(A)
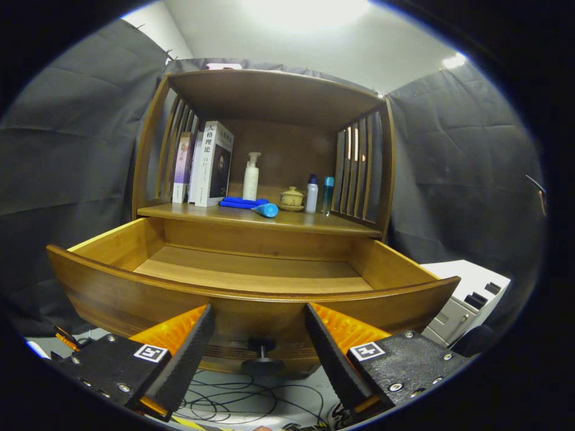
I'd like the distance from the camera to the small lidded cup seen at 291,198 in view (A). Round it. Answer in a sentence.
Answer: In camera coordinates, the small lidded cup seen at 291,198 in view (A) has a depth of 0.57 m.
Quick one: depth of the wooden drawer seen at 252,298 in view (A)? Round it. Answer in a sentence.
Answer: The wooden drawer seen at 252,298 in view (A) appears at a camera distance of 0.14 m.
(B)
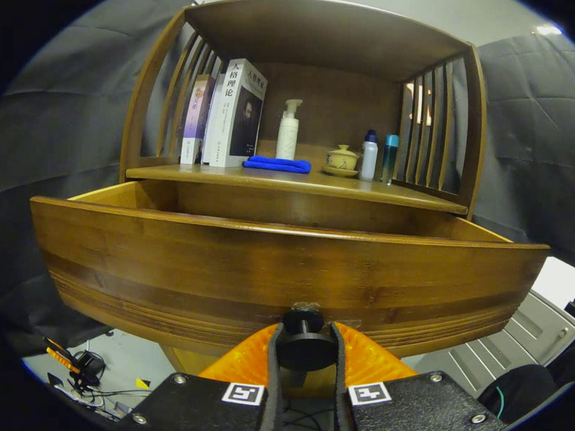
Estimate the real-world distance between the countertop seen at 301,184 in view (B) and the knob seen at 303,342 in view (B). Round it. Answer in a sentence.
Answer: A string stretched from the countertop seen at 301,184 in view (B) to the knob seen at 303,342 in view (B) would measure 0.22 m.
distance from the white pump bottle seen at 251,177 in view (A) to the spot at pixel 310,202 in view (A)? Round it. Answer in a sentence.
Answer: The straight-line distance between the white pump bottle seen at 251,177 in view (A) and the spot at pixel 310,202 in view (A) is 0.19 m.
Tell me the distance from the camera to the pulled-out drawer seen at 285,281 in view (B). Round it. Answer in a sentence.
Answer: The pulled-out drawer seen at 285,281 in view (B) appears at a camera distance of 0.13 m.
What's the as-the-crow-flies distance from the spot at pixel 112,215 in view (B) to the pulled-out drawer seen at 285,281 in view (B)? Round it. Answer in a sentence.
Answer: The distance from the spot at pixel 112,215 in view (B) to the pulled-out drawer seen at 285,281 in view (B) is 0.12 m.
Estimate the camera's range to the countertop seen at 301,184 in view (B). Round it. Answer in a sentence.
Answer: The depth of the countertop seen at 301,184 in view (B) is 0.29 m.
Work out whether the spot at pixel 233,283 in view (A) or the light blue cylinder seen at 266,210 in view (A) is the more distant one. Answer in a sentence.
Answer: Checking the spot at pixel 233,283 in view (A) against the light blue cylinder seen at 266,210 in view (A), the farther from the camera turns out to be the light blue cylinder seen at 266,210 in view (A).
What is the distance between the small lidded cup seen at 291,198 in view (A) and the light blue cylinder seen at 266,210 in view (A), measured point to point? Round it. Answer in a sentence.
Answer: Measured in 3D, the distance from the small lidded cup seen at 291,198 in view (A) to the light blue cylinder seen at 266,210 in view (A) is 0.19 m.
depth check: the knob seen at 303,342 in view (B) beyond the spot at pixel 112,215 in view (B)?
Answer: No
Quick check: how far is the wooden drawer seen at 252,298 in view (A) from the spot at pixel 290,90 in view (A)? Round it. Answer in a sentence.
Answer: The distance of the wooden drawer seen at 252,298 in view (A) from the spot at pixel 290,90 in view (A) is about 0.50 m.
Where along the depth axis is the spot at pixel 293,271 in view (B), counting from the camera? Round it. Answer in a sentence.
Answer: Measured from the camera, the spot at pixel 293,271 in view (B) is 0.13 m away.
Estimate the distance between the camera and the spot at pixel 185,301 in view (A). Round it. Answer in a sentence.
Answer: The spot at pixel 185,301 in view (A) lies at roughly 0.13 m from the camera.
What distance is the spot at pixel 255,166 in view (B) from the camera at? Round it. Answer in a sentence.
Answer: The distance between the lens and the spot at pixel 255,166 in view (B) is 0.46 m.
